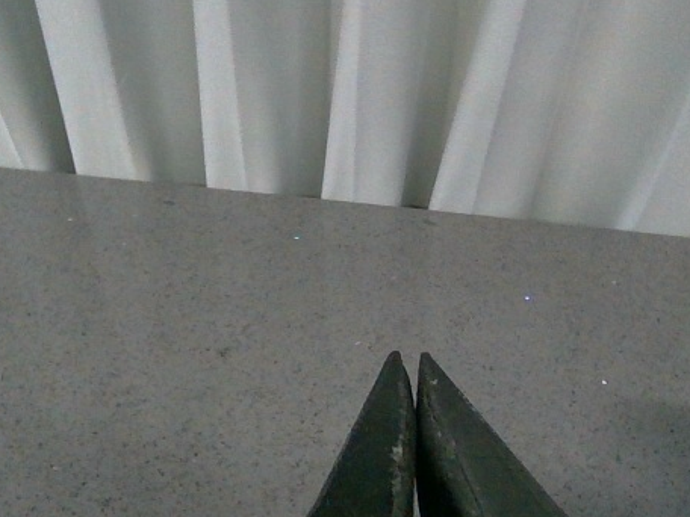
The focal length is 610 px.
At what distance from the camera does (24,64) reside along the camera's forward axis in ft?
2.052

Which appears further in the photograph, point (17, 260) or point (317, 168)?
point (317, 168)

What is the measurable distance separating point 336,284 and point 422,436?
457 mm

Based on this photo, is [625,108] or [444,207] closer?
[625,108]

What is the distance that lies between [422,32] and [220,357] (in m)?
0.332

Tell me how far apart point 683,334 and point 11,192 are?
0.676 m

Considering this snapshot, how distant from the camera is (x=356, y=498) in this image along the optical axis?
6.7cm

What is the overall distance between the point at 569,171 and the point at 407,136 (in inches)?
6.65

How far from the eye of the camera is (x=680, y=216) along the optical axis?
61.4 cm

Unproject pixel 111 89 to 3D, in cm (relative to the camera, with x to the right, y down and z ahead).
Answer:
(-23.4, -16.9, 59.9)

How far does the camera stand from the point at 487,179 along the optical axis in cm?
61.7

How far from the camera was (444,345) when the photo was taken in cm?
48.2

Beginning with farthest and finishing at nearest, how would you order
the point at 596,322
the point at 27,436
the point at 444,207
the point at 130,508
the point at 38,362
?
the point at 444,207 > the point at 596,322 > the point at 38,362 > the point at 27,436 > the point at 130,508

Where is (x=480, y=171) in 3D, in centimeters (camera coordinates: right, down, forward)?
(13.6, -8.8, 60.7)

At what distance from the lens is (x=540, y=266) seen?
0.578 m

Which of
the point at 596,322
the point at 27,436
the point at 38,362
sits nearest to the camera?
the point at 27,436

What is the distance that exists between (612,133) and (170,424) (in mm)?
472

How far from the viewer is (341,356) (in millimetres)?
468

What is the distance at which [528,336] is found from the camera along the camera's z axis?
19.50 inches

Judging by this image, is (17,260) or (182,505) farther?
(17,260)

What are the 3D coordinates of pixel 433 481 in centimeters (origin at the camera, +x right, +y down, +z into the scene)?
(1.2, 2.9, 8.0)

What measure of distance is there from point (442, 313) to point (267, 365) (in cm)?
15.7

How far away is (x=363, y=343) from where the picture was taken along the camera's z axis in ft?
1.570
